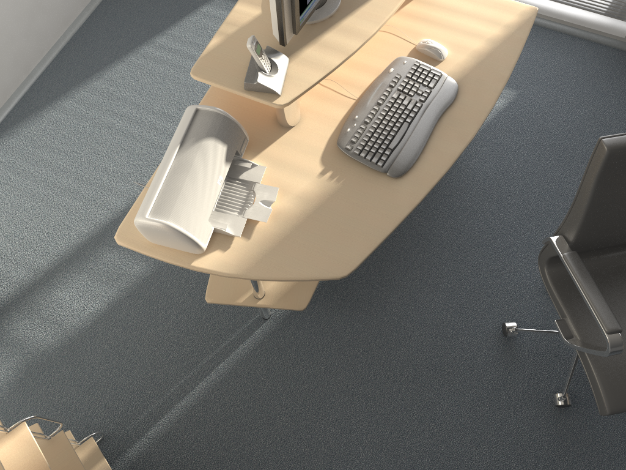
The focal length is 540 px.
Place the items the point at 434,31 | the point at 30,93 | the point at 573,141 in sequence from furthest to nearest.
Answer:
the point at 30,93 → the point at 573,141 → the point at 434,31

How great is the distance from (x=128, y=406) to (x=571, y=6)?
294cm

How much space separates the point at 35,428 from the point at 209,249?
0.84 m

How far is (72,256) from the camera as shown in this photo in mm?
2441

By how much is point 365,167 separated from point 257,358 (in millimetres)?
956

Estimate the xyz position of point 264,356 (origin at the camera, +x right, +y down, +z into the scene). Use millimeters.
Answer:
(-200, 500, 2235)

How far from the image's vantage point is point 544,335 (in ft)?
7.39

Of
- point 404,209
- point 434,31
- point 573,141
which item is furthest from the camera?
point 573,141

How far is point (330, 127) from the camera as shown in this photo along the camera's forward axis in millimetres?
1826

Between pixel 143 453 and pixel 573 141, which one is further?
pixel 573 141

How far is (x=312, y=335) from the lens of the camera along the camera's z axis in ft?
7.45

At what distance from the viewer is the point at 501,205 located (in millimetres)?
2515

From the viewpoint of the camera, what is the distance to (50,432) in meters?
2.12

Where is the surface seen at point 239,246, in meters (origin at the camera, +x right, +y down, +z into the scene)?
(-0.22, 0.04, 1.64)

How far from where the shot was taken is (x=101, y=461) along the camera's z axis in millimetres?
1950

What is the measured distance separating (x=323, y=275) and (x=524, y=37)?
46.7 inches

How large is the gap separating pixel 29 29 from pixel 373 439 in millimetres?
2561

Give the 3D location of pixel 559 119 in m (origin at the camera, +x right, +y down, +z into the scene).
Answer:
(1.23, -0.58, 2.72)

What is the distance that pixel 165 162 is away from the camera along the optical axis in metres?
1.60

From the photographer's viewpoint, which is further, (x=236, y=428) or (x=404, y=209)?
(x=236, y=428)

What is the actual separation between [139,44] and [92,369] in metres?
1.76

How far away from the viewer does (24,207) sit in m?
2.55

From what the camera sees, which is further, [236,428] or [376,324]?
[376,324]
